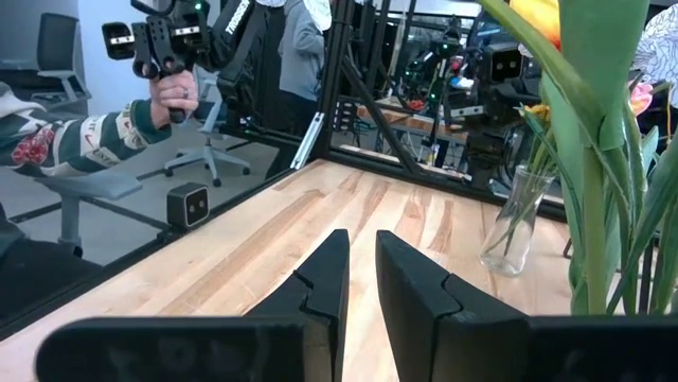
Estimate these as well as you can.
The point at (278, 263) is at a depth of 0.41 m.
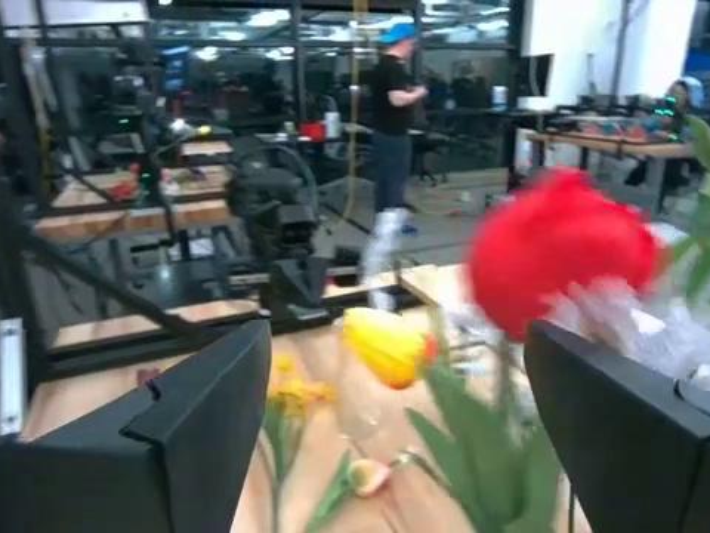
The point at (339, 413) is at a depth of 0.61 m.
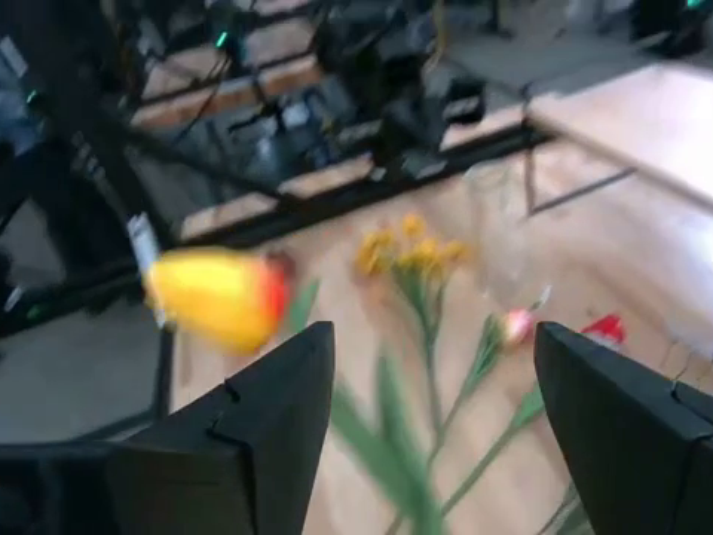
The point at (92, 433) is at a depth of 1.70 m.
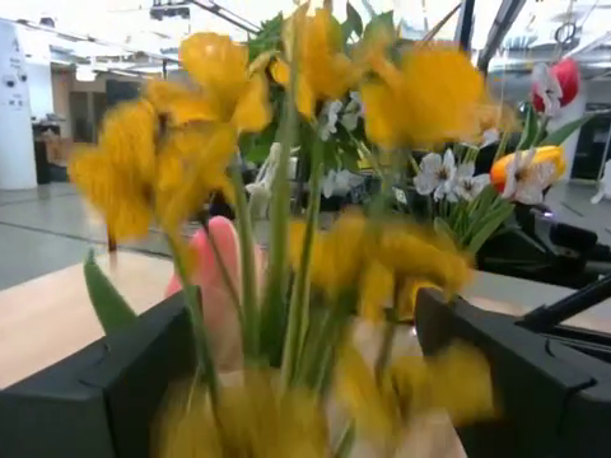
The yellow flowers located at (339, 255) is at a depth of 0.10 m.
